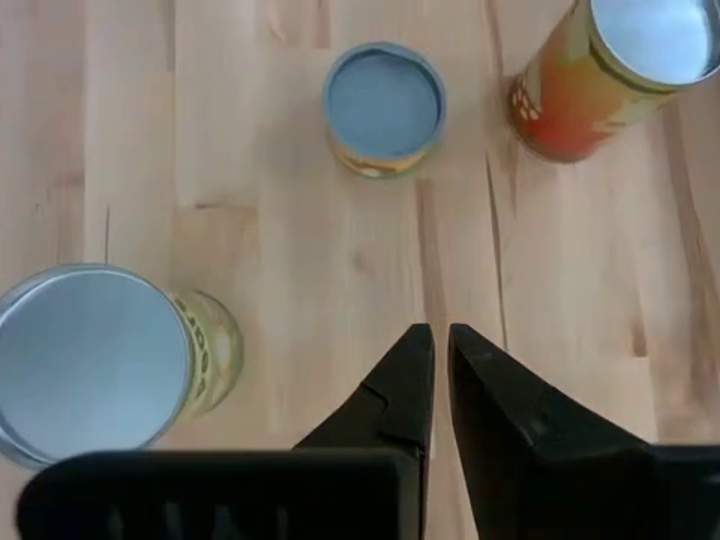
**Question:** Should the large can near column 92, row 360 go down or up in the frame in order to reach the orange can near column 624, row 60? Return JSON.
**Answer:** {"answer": "up"}

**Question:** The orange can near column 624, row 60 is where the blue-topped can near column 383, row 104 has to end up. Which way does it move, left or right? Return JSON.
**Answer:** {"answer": "right"}

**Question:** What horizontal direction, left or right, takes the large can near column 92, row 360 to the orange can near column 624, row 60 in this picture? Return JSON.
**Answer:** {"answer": "right"}

